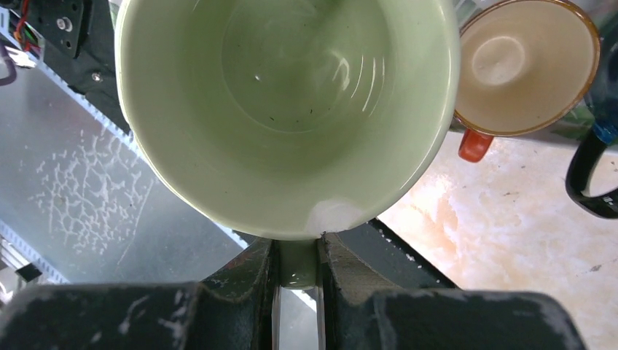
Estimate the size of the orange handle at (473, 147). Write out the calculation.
True span ~ 1.6 cm
Opposite edges: (469, 161), (479, 133)
Apparent span = sqrt((479 - 469)**2 + (161 - 133)**2) = 30 px
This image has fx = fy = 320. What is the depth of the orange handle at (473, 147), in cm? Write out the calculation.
Distance from the camera = focal length * true span / apparent span = 320 * 1.6 / 30 = 17.1 cm
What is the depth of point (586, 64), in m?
0.139
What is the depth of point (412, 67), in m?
0.112
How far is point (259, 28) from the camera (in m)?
0.137
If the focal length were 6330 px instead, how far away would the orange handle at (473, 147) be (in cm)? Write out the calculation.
Distance from the camera = focal length * true span / apparent span = 6330 * 1.6 / 30 = 337.6 cm
